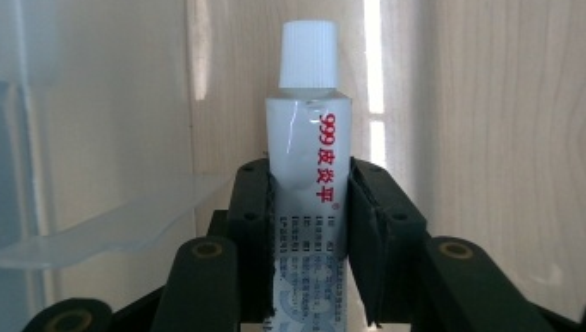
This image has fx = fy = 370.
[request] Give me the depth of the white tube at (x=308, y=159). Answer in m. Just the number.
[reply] 0.091
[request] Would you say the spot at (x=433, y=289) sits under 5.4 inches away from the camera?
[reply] yes
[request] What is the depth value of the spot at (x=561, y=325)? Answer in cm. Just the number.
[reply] 6.4
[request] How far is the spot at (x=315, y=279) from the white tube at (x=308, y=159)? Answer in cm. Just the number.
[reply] 3.0
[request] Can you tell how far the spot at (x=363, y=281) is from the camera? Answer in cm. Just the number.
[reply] 8.5
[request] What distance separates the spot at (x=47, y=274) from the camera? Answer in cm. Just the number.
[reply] 15.1
